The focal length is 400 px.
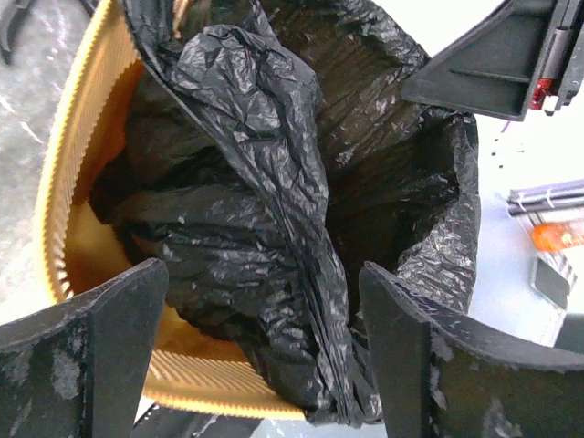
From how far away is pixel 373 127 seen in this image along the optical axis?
300mm

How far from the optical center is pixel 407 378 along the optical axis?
0.308 ft

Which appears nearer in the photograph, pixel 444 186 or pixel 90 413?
pixel 90 413

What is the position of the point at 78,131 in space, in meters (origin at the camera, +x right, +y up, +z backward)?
(-0.099, 0.040, -0.178)

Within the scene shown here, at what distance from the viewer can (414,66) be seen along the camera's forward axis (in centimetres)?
27.4

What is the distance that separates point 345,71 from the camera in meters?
0.282

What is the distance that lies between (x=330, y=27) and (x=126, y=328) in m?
0.227

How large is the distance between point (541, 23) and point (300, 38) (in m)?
0.138

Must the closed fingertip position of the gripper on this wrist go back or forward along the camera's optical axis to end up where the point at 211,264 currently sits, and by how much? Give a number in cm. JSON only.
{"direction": "forward", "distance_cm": 5.1}

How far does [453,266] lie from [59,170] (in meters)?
0.222

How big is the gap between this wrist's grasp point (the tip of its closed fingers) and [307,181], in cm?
4.0

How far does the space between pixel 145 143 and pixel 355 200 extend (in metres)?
0.161

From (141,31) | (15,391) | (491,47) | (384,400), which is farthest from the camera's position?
(491,47)

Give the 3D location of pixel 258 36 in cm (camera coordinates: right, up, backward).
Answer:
(-1.4, 7.8, -16.6)

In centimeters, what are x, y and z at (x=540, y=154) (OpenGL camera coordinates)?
(47.3, 12.2, -76.2)

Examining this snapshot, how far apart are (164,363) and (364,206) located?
0.183 m

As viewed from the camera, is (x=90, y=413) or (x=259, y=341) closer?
(x=90, y=413)

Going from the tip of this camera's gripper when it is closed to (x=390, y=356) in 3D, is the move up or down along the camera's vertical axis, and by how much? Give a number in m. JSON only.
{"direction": "down", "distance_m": 0.019}

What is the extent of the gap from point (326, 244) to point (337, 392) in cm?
7.4

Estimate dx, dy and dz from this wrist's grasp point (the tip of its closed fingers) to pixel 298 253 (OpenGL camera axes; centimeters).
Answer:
(1.5, 0.4, -2.2)

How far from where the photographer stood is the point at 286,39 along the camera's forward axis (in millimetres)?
266

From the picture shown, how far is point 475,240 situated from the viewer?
25.7 centimetres

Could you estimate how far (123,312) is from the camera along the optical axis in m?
0.105

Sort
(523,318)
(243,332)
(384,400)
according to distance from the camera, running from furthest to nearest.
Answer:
1. (523,318)
2. (243,332)
3. (384,400)

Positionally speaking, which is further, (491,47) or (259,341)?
(491,47)

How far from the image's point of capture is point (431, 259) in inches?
9.80

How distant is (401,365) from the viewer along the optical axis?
99 millimetres
